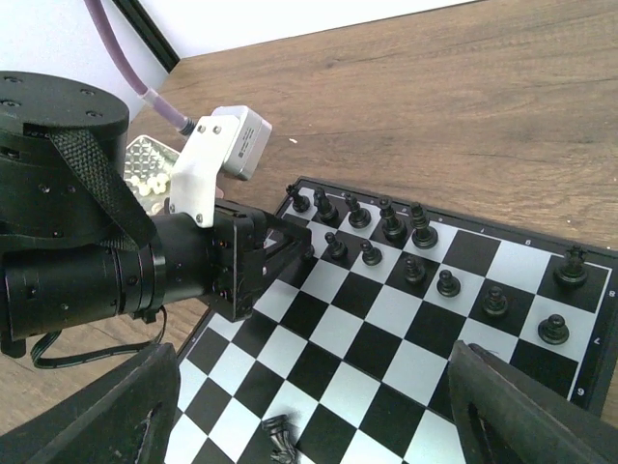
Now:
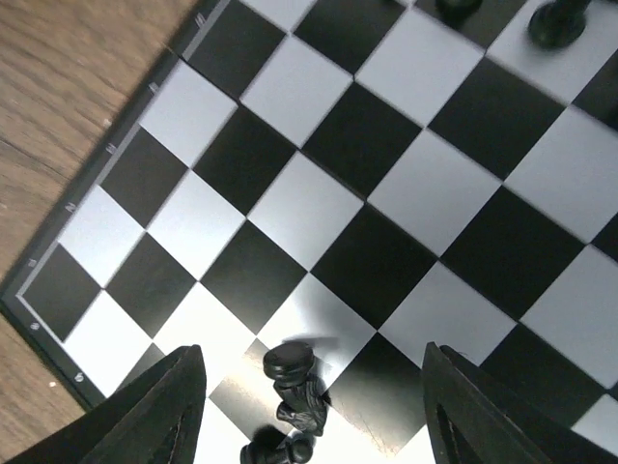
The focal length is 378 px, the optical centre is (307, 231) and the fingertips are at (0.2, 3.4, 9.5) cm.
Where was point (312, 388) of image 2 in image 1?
[287, 435]
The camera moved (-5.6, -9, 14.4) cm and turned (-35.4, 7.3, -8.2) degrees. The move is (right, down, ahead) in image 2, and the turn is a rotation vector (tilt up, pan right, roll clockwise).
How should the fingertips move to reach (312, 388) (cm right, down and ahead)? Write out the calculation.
Same point in image 1: (287, 435)
Lens distortion: small
Corrected for the turn = (287, 435) rotated by (35.4, -7.3, 8.2) degrees = (232, 178)
Disparity in y = 178 − 388 = -210 px
Pixels from centre = 178 − 231 = -53 px
Depth = (focal length × move down − pixels from centre × move ahead) ÷ disparity = (378 × (-9) − (-53) × 14.4) ÷ (-210) = (-3402 − (-763.2)) ÷ (-210) = -2638.8 ÷ (-210) = 12.6 cm
Right of the camera = (x − centre x) × depth ÷ focal length = (312 − 307) × 12.6 ÷ 378 = 0.2 cm
Down from the camera = (y − centre y) × depth ÷ focal length = (388 − 231) × 12.6 ÷ 378 = 5.2 cm
From the fingertips = (right, down, depth) − fingertips = (0.2, 5.2, 12.6) − (0.2, 3.4, 9.5) = (0.0, 1.8, 3.1) cm
Between the fingers? no
